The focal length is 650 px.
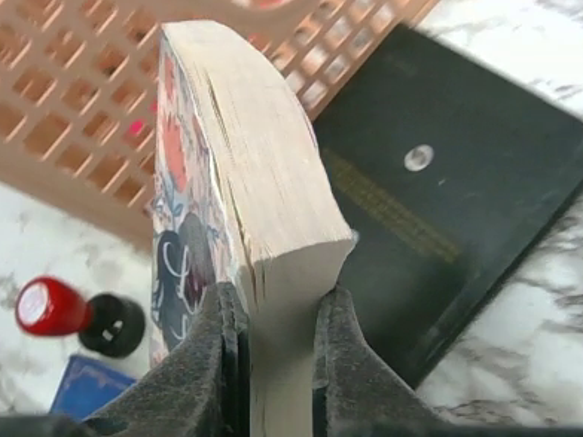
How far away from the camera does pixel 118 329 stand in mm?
411

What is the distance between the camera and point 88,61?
0.947 ft

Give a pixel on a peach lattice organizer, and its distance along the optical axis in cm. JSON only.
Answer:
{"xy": [49, 9], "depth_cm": 26.6}

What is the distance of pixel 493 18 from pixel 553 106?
85mm

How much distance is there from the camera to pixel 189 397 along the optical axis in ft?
0.275

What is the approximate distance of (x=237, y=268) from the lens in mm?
126

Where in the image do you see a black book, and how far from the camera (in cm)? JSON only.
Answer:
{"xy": [451, 188], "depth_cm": 34.0}

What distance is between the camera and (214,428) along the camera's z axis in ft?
0.235

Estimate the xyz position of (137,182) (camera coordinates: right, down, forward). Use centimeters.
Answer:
(-8.2, -2.0, 35.1)

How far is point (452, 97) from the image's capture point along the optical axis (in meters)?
0.358

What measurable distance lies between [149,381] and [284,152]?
2.56 inches

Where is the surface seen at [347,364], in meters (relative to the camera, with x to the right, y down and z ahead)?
(0.008, 0.022, 0.096)

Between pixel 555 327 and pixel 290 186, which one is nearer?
pixel 290 186

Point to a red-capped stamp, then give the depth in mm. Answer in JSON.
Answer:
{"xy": [57, 306], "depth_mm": 368}

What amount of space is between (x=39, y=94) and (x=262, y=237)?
200 millimetres

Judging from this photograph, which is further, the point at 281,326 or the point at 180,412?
the point at 281,326

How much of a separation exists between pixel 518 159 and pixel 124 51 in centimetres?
20.1

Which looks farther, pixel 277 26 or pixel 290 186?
pixel 277 26

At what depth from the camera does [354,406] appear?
0.080 meters

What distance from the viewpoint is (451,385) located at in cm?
32.3
